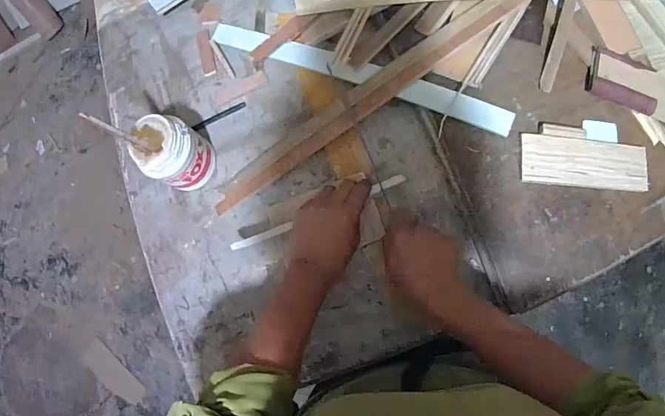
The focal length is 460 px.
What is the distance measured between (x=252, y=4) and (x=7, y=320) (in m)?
1.91

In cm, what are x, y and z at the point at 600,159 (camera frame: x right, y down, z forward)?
(34.9, -6.3, 52.0)

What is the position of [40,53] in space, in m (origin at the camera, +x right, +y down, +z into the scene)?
(-1.392, -0.715, 1.745)

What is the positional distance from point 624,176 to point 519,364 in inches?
11.94

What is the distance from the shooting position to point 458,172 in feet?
1.80

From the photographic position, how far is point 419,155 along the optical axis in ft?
2.03

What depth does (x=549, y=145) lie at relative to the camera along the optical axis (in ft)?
1.73

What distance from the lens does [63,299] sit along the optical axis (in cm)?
157.5

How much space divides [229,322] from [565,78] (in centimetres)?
56.8

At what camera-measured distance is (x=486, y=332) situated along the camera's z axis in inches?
17.29

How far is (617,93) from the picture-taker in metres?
0.50

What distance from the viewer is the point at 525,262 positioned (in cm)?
51.6

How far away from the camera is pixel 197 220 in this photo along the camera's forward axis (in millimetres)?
624

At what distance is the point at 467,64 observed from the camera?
532 millimetres

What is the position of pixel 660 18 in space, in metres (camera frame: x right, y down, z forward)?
(0.496, -0.289, 0.516)
